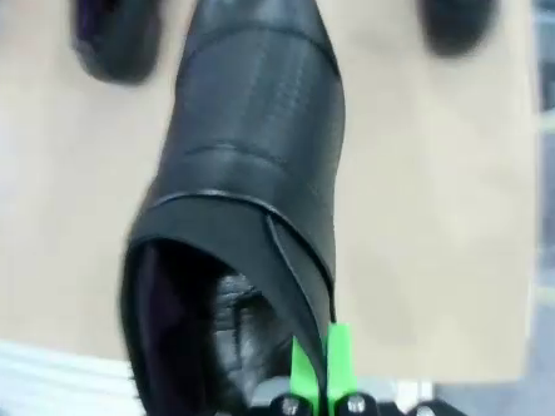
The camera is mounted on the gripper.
I need to know if the black shoe @ 248,140 is closer than 70 mm to the camera. Return a boolean.
False
I need to know if the surface at 291,105 is closer than 300 mm to the camera. Return a boolean.
True
I need to know if the surface at 221,287 is closer than 200 mm to the camera. Return a boolean.
True
